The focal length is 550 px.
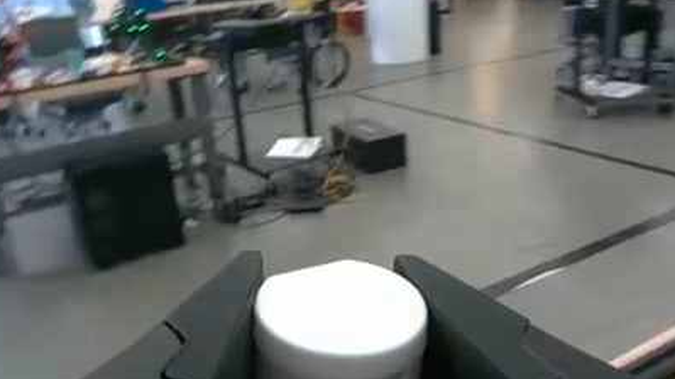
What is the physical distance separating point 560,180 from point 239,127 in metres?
1.804

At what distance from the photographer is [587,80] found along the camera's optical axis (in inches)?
166.67

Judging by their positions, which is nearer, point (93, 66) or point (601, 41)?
point (93, 66)

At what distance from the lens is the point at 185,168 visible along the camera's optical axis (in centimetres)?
296.9

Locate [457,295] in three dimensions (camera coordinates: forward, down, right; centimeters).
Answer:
(8.8, 1.6, 1.8)

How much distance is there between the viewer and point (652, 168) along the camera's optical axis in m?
3.117

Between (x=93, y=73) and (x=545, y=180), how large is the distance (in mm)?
2399

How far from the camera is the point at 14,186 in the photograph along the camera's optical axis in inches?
103.30

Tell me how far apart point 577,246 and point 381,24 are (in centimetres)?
404.8

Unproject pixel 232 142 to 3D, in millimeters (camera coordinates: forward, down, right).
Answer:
(3539, -305, -694)

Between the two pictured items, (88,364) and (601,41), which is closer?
(88,364)

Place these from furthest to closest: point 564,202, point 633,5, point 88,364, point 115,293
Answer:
point 633,5 → point 564,202 → point 115,293 → point 88,364

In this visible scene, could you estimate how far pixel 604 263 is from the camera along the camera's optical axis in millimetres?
2269

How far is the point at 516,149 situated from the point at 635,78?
4.474 ft

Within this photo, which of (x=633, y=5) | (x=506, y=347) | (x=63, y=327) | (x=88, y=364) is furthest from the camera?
(x=633, y=5)

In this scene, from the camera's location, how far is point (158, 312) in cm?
210.4

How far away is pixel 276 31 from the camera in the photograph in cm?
298.8

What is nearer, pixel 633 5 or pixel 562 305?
pixel 562 305

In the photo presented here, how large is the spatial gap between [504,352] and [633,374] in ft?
1.488

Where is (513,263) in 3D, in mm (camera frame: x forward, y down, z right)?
(2322, 299, 706)

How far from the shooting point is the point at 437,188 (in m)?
3.088

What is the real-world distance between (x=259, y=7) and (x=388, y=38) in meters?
3.139

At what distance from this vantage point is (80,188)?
2283mm
